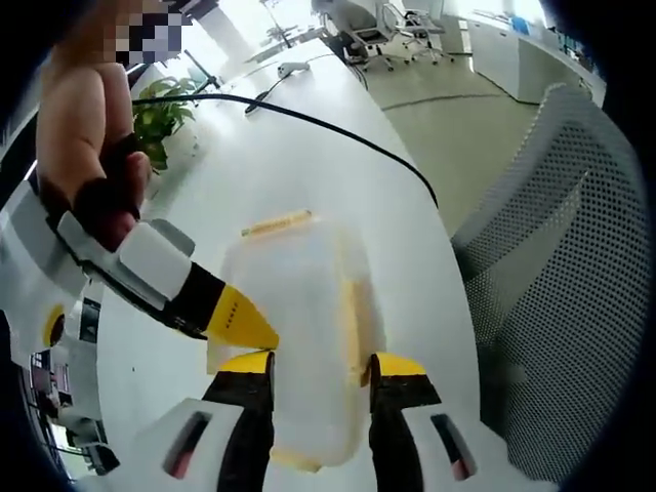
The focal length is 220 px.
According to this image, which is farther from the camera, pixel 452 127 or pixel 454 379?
pixel 452 127

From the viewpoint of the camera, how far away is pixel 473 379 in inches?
4.98

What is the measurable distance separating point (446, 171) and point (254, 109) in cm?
111.9

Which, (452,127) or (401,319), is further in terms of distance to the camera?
(452,127)

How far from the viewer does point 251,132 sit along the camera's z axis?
0.432m

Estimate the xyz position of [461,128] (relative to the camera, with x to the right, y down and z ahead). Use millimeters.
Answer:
(1027, -939, 1177)

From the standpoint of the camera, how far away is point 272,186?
12.10 inches

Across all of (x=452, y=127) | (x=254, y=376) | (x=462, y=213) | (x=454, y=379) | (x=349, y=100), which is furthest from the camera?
(x=452, y=127)

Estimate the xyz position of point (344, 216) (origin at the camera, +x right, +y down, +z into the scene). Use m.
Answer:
(0.023, -0.041, 0.236)

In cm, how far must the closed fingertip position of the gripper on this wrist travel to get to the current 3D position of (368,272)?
9.5

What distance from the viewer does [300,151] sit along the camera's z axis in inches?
12.56

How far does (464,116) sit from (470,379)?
192.1cm

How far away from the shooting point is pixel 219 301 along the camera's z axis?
90 millimetres

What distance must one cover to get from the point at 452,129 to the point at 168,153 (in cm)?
170.3

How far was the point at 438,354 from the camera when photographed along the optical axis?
0.149 meters

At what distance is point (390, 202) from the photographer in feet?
0.731

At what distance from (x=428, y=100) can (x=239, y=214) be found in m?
2.001

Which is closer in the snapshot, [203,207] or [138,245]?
[138,245]

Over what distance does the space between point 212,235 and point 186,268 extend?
0.275 metres

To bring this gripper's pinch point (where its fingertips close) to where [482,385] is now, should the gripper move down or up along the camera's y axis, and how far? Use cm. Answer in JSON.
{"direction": "down", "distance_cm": 6.7}

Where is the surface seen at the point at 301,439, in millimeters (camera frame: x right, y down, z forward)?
(-22, 181, 154)

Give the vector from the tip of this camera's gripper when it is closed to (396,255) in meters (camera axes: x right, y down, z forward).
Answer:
(0.070, -0.049, 0.073)

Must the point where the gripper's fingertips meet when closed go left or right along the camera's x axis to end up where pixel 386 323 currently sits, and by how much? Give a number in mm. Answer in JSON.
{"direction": "right", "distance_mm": 57}

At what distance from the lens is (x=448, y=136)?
1.188 m

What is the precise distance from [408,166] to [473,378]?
0.230 m

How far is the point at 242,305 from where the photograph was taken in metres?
0.100

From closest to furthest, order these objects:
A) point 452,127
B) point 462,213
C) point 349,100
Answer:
1. point 349,100
2. point 462,213
3. point 452,127
